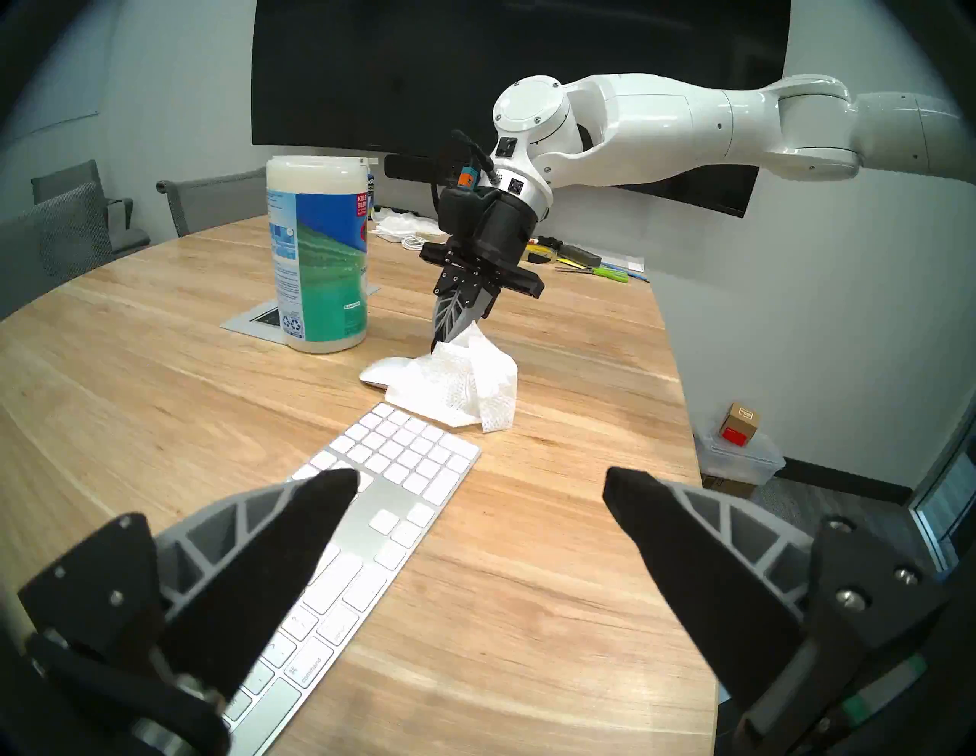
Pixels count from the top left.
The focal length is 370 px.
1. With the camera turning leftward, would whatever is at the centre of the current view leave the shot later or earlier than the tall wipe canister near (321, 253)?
earlier
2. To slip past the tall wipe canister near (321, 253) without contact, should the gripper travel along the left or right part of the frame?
right
